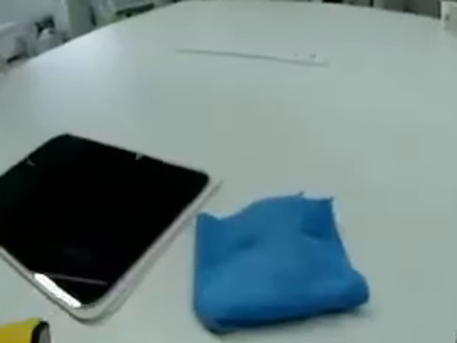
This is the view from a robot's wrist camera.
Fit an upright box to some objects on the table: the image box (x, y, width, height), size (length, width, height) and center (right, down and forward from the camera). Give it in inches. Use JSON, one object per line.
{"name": "blue folded cloth", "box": [195, 195, 173, 136], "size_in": [3.7, 3.3, 0.9], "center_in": [1.1, 2.2, 8.4]}

